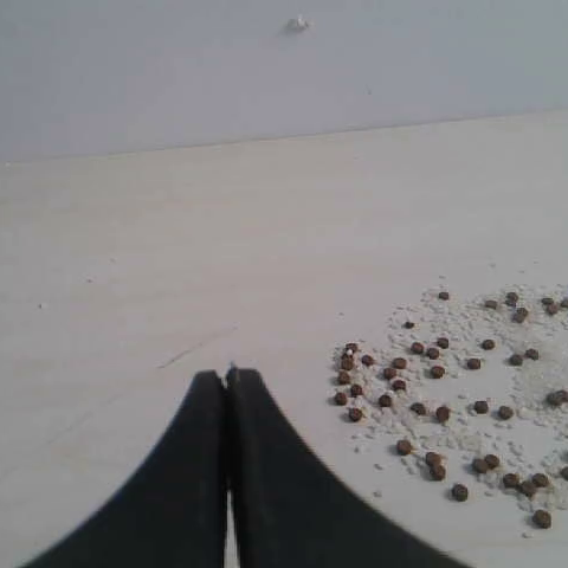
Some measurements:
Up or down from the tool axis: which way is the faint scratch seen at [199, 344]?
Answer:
Down.
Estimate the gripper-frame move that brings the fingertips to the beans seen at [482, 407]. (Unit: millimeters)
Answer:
Right by 147 millimeters, down by 123 millimeters, forward by 180 millimeters.
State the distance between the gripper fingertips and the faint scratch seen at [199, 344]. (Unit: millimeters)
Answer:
280 millimeters.
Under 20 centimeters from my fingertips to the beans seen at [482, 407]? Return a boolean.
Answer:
False
